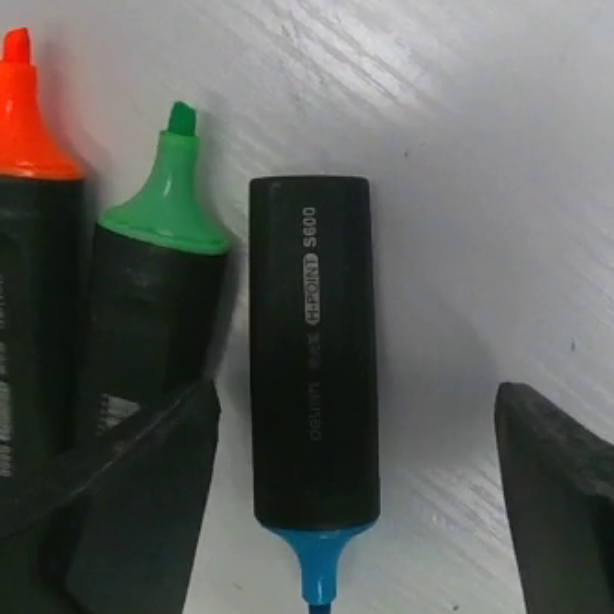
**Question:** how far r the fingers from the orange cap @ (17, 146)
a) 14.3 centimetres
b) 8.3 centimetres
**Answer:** b

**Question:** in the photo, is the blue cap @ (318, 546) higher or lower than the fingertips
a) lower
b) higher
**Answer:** a

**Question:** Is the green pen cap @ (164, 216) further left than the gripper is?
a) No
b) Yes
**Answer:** b

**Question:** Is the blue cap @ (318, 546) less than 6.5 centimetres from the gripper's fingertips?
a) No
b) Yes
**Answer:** b

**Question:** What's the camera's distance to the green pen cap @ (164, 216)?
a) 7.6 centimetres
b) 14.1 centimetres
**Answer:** b

